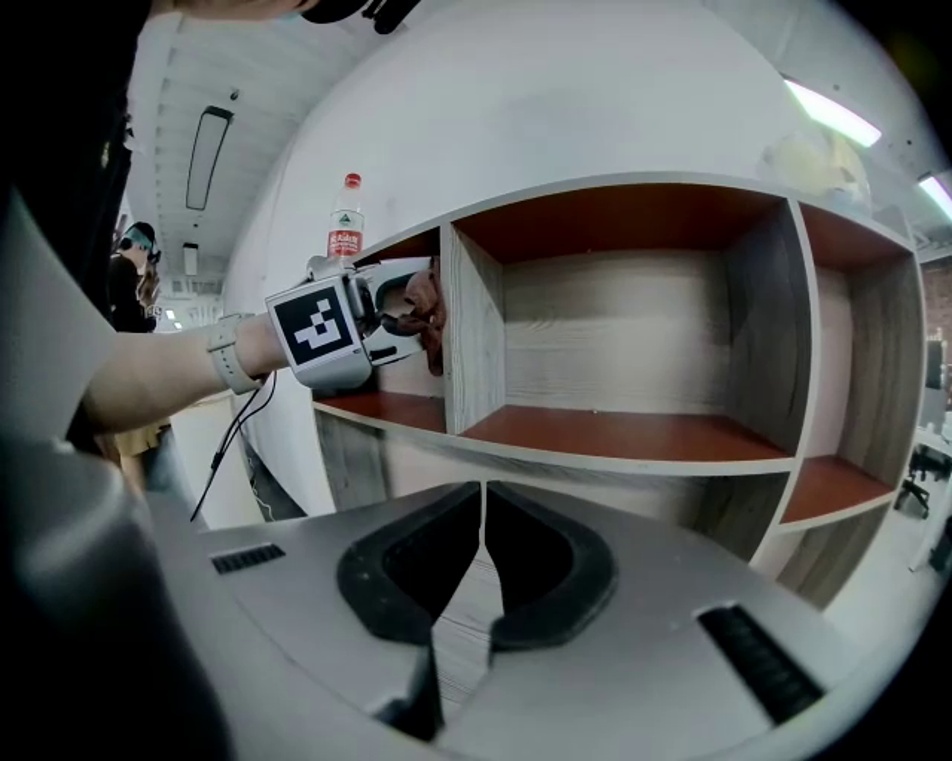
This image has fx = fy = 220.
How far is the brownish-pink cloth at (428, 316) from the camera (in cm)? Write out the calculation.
Real span ≈ 3.3 cm
Endpoints: (408, 315), (445, 317)
Apparent span = sqrt((445 - 408)^2 + (317 - 315)^2) = 37 px
Distance = focal length * real span / apparent span = 220 * 3.3 / 37 = 19.6 cm
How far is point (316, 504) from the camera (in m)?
0.797
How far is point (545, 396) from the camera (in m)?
0.295
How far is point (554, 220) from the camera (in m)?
0.183
